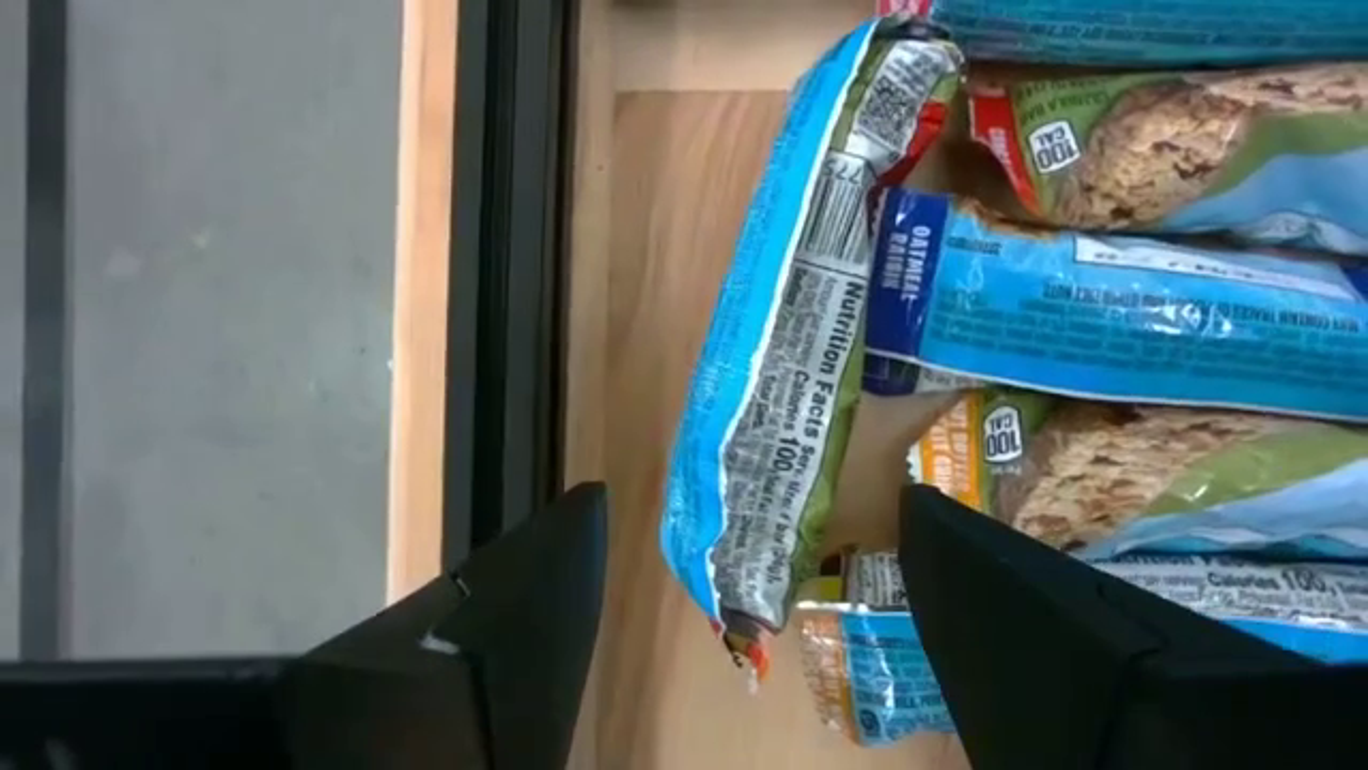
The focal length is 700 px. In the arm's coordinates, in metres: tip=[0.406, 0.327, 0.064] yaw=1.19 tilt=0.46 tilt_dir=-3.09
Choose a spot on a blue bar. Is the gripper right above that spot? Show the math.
Blue bar: pixel (783, 366)
Going straight down, the gripper lands at: (765, 502)
Error right in the image ≈ 0.003 m
Error up in the image ≈ 0.025 m
Image right, in the arm's axes = (cos(yaw), sin(yaw)) = (cos(1.19), sin(1.19)) = (0.372, 0.928)
Image up, in the arm's axes = (-sin(yaw), cos(yaw)) = (-0.928, 0.372)
Move = error right · image right + error up · image up = 0.003 · (0.372, 0.928) + 0.025 · (-0.928, 0.372) = (-0.022, 0.012) m
Goal = tip + move = (0.406, 0.327) + (-0.022, 0.012) = (0.384, 0.339) m
Distance to move = √((-0.022)² + 0.012²) = 0.025 m
Lined up (within 0.02 m)? 0.025 ≥ 0.02, so no
